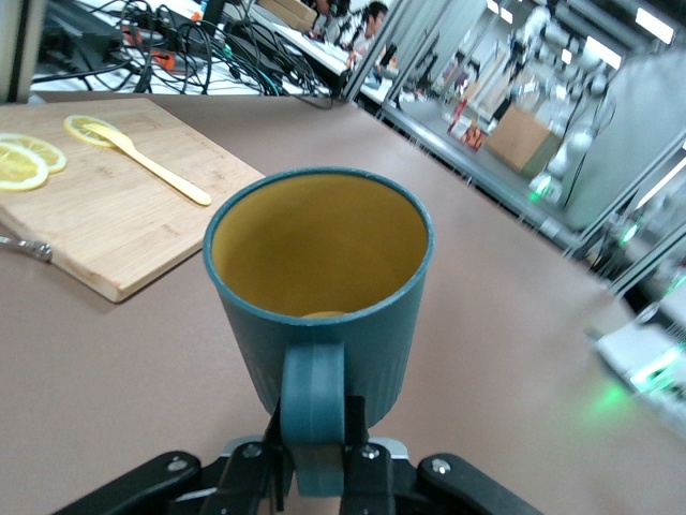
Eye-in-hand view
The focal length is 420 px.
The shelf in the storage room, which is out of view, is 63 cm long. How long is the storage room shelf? The storage room shelf is 63 cm long.
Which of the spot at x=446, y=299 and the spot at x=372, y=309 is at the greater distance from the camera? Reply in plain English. Checking the spot at x=446, y=299 against the spot at x=372, y=309, the farther from the camera turns out to be the spot at x=446, y=299.
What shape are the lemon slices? The lemon slices are round.
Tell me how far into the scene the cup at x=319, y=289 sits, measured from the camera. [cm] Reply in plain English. The estimated depth of the cup at x=319, y=289 from the camera is 21.2cm.
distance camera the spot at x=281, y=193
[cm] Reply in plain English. In this image, the depth of the spot at x=281, y=193 is roughly 16.8cm.
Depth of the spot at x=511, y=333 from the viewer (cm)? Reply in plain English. Along the camera's viewing axis, the spot at x=511, y=333 is 67.7cm out.
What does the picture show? A black gripper holds a teal mug with a yellow inside by its handle, near a wooden board with lemon slices and a small yellow spreader, with cables and robot arms in the background.
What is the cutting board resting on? A brownish tabletop
